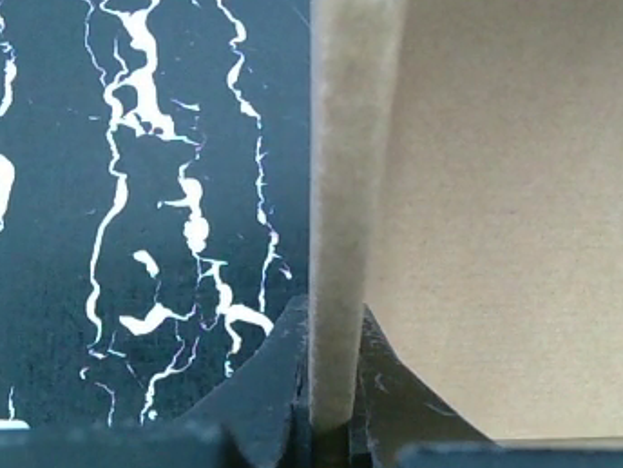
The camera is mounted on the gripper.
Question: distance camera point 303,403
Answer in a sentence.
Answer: Measured from the camera, point 303,403 is 8.5 cm away.

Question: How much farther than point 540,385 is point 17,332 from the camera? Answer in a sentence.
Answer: In this image, point 17,332 is behind point 540,385 by roughly 5.4 cm.

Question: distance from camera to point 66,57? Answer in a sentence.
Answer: Point 66,57 lies at roughly 27.9 cm from the camera.

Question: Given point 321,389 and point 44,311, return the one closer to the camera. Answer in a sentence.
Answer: Weighing point 321,389 against point 44,311 for camera distance, the nearer is point 321,389.

